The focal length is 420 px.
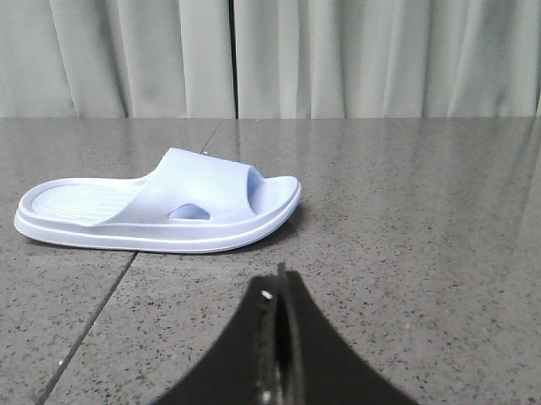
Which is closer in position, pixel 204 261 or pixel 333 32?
pixel 204 261

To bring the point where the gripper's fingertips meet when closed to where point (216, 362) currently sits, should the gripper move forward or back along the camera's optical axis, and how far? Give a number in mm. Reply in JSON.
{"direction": "back", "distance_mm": 44}

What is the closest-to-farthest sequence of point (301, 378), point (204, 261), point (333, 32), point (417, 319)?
point (301, 378) < point (417, 319) < point (204, 261) < point (333, 32)

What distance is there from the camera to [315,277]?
0.291 m

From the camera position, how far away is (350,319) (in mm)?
251

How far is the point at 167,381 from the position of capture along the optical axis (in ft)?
0.690

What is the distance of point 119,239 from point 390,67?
552 millimetres

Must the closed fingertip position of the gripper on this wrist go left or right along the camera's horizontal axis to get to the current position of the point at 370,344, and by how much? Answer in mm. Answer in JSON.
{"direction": "right", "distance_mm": 54}

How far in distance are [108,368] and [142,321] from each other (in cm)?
3.6

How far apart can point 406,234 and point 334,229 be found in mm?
59

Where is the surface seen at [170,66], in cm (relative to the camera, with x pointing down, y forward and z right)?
(-22.6, 74.7, -17.4)

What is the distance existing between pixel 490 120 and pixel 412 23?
21.2 centimetres

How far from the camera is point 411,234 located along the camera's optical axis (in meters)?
0.348

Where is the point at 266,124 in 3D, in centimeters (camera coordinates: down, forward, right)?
(-11.7, 70.9, -0.2)

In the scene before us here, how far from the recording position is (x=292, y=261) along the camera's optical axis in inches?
12.23

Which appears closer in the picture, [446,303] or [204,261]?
[446,303]

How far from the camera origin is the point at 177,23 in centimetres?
72.3

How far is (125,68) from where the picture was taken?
29.46 inches

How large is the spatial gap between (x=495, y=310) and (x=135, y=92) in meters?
0.680

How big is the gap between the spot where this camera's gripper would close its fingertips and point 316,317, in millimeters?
30

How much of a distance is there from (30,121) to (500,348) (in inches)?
31.02

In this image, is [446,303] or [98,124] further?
[98,124]

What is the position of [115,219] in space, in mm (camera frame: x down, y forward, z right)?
(21, 318, -116)

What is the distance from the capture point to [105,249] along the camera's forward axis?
0.331 m

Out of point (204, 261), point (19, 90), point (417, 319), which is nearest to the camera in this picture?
point (417, 319)

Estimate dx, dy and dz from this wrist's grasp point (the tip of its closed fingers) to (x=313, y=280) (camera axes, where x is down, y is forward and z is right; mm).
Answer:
(29, 171, 28)

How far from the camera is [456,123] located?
69.6cm
